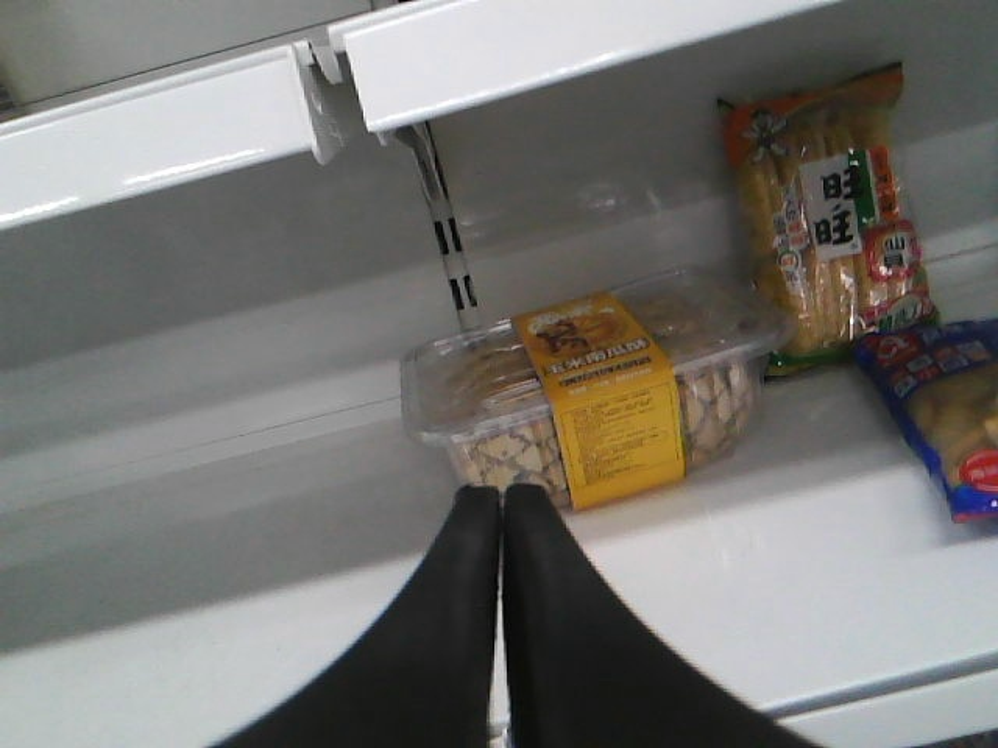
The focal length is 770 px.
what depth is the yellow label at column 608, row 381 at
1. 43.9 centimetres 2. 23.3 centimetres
1. 43.9 centimetres
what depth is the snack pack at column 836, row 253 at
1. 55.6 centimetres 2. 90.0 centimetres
1. 55.6 centimetres
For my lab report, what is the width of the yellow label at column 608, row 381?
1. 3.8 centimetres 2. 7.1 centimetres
2. 7.1 centimetres
